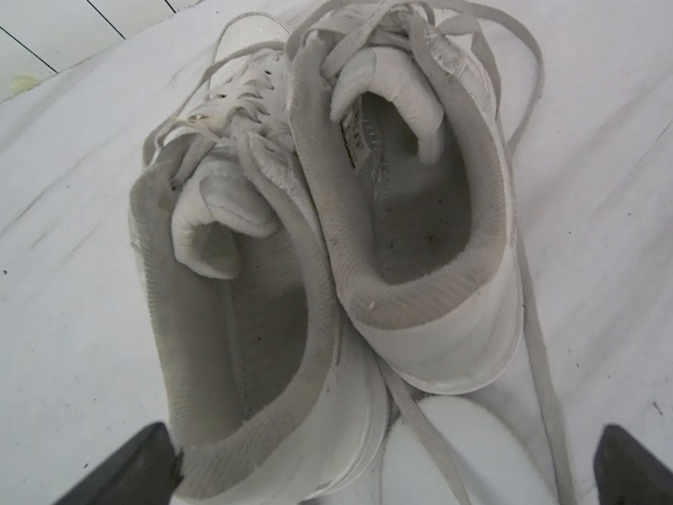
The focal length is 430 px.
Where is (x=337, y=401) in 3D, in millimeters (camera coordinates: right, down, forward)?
(1, 49, 164)

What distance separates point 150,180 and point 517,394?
193 millimetres

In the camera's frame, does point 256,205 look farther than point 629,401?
No

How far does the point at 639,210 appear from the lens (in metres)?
0.218

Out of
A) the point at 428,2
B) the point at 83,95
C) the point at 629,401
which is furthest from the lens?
the point at 83,95

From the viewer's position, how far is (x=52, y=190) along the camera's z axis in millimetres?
384

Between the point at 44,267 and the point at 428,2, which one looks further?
the point at 44,267

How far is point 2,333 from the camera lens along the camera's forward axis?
34.7 centimetres

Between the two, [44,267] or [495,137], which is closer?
[495,137]

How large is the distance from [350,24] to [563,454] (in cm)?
20.5

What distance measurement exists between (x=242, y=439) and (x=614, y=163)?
23.1 centimetres

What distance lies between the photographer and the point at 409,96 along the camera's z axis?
0.528ft

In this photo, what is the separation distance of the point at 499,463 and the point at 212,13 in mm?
404

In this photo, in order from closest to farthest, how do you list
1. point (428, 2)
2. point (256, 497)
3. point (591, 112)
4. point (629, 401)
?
point (256, 497)
point (428, 2)
point (629, 401)
point (591, 112)

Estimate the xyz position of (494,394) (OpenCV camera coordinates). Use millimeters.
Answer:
(81, 66, 217)

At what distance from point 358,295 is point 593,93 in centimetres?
21.6

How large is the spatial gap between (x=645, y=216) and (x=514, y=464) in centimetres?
13.9

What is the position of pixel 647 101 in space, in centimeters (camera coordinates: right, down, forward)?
(18.8, -8.5, 23.3)

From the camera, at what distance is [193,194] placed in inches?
6.88

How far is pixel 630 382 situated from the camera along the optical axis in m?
0.199

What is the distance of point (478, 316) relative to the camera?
130mm

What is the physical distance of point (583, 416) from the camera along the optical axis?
0.202 metres

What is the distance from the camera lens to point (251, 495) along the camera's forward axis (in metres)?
0.143
